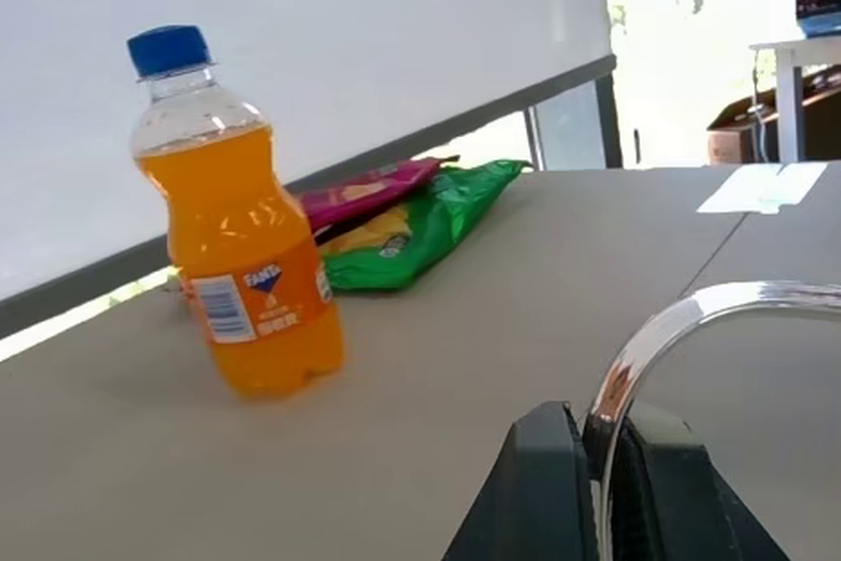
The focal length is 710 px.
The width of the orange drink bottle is fifty-three millimetres.
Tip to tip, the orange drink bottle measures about one hundred sixty-three millimetres.
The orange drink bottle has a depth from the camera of three hundred one millimetres.
